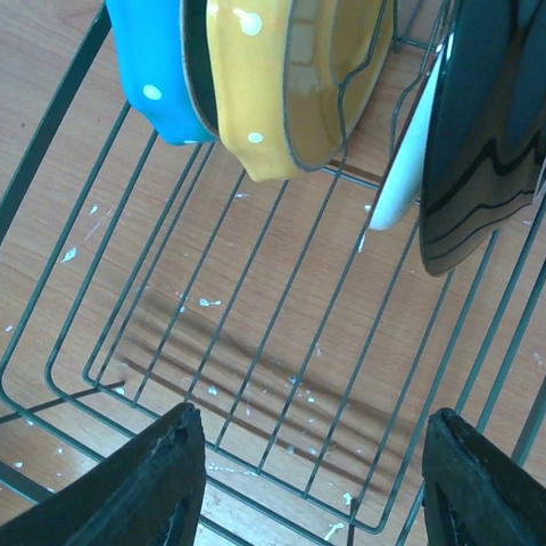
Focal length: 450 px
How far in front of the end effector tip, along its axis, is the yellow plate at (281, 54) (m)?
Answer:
0.111 m
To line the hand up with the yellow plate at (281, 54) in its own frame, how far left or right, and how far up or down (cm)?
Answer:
1.4 cm left; 6.8 cm up
